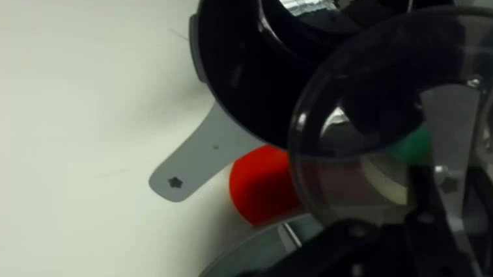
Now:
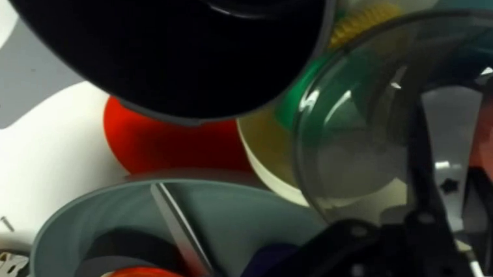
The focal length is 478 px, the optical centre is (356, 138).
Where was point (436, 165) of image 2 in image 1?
moved
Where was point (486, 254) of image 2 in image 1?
on the gripper
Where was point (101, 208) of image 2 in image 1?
[231, 258]
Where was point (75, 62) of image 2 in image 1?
[260, 133]
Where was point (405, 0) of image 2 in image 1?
hidden
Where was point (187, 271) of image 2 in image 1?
out of view
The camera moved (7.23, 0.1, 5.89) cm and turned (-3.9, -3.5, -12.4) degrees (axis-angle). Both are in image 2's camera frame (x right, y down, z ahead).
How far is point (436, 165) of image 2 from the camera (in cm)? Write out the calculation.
In image 1: it moved, so can't triangulate
Depth ≈ 16.1 cm
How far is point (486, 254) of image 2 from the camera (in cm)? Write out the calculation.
In image 1: it moves with the camera, so can't triangulate
Depth ≈ 14.0 cm
